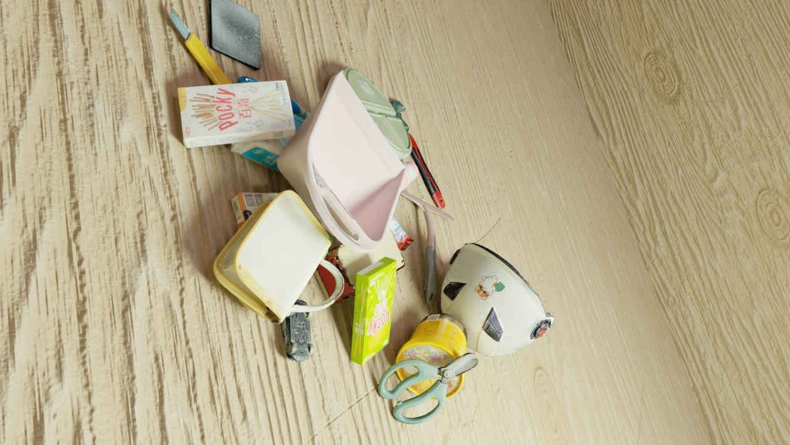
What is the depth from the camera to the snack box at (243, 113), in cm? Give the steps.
Edge pixels: (180, 118), (291, 107)
Physical size across the view ≈ 16.2 cm
Size in the image = √((291 − 180)² + (118 − 107)²) = 112 px
Focal length ≈ 570 px
Distance = focal length × physical size / size in the image = 570 × 16.2 / 112 = 82.4 cm
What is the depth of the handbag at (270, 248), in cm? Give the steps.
Edge pixels: (253, 211), (327, 307)
Physical size across the view ≈ 17.1 cm
Size in the image = √((327 − 253)² + (307 − 211)²) = 121 px
Distance = focal length × physical size / size in the image = 570 × 17.1 / 121 = 80.6 cm
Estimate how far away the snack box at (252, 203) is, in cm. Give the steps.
Edge pixels: (237, 226), (279, 193)
Physical size across the view ≈ 8.3 cm
Size in the image = √((279 − 237)² + (226 − 193)²) = 53 px
Distance = focal length × physical size / size in the image = 570 × 8.3 / 53 = 89.3 cm
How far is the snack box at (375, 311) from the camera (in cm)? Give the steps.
Edge pixels: (376, 261), (369, 359)
Physical size across the view ≈ 15.7 cm
Size in the image = √((376 − 369)² + (359 − 261)²) = 98 px
Distance = focal length × physical size / size in the image = 570 × 15.7 / 98 = 91.3 cm
